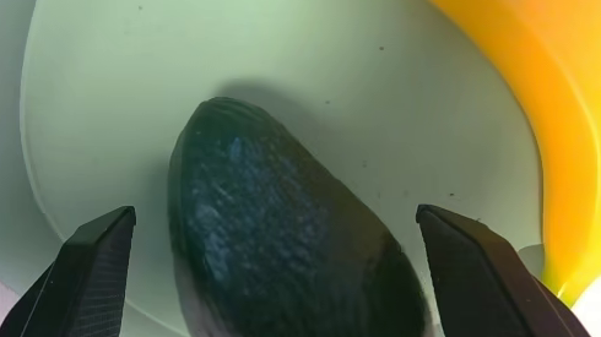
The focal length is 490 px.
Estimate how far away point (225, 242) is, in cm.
10.6
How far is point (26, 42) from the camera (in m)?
0.138
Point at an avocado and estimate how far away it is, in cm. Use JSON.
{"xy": [293, 268], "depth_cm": 10.3}
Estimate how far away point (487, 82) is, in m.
0.147
